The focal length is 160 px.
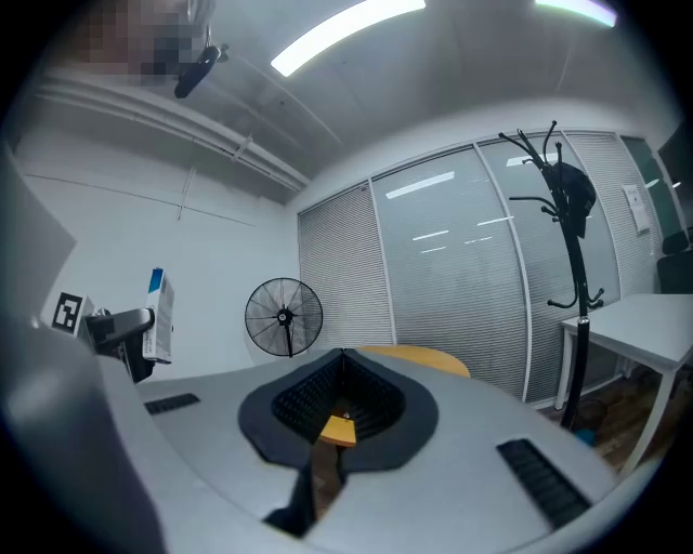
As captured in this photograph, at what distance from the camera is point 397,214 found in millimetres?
1442

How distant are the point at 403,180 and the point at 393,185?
110 millimetres

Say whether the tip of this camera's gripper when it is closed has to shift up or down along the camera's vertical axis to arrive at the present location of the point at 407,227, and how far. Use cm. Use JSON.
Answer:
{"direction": "up", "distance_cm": 45.3}

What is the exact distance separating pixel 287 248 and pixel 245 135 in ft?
4.825

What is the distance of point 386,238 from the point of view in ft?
4.890

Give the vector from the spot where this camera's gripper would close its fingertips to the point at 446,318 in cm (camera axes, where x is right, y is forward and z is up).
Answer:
(81.3, 105.5, -32.0)

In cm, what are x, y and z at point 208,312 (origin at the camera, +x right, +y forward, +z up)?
(-134.9, 130.4, -39.4)

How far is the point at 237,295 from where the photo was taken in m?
1.577

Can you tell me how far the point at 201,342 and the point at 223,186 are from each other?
1.780 metres

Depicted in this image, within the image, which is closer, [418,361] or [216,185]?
[418,361]

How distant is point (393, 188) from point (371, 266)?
2.651 feet

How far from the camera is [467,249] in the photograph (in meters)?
1.115

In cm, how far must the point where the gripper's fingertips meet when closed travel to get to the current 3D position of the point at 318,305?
157.1

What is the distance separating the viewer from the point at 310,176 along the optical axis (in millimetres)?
2124

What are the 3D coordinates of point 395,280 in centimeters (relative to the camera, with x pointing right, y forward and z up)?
(44.4, 141.5, -7.7)

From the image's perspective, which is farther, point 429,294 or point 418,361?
point 429,294

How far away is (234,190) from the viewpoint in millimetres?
1718

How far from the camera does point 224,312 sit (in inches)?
56.41

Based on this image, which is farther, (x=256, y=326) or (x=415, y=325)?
(x=256, y=326)

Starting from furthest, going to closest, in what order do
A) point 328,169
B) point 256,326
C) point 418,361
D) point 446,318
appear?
point 328,169 → point 256,326 → point 446,318 → point 418,361

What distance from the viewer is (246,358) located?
4.915 ft

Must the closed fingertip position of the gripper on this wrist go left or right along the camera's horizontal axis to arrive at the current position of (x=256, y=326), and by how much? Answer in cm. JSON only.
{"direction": "left", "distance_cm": 87.5}

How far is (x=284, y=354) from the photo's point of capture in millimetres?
1504

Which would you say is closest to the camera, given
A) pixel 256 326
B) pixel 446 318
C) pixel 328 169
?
pixel 446 318

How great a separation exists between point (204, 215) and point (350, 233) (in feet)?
5.336

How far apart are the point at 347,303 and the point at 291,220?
1443 mm

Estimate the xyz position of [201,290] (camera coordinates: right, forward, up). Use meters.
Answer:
(-1.406, 1.289, -0.180)
